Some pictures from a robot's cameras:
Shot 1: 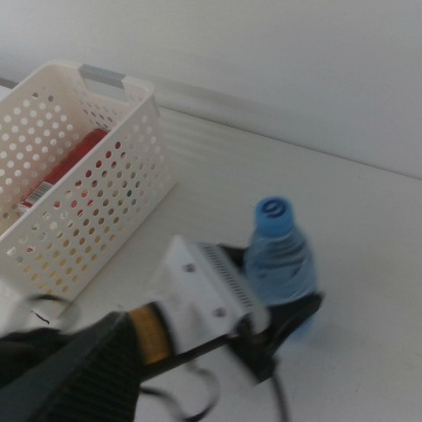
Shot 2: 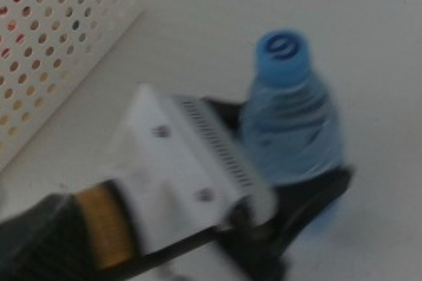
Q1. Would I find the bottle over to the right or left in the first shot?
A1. right

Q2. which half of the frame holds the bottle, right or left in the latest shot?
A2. right

